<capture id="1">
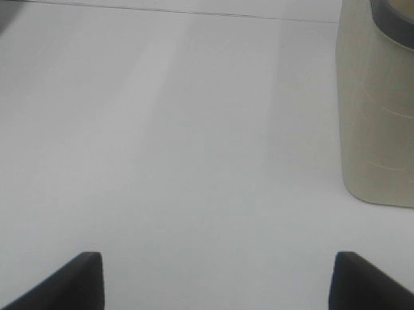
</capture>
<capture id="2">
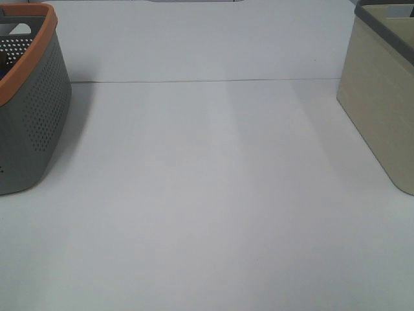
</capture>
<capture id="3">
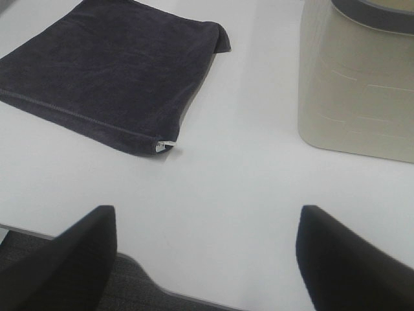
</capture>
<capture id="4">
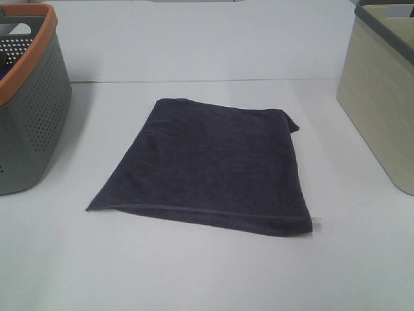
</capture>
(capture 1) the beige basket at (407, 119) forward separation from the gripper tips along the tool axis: 218mm.
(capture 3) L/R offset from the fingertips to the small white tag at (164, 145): Left 50mm.
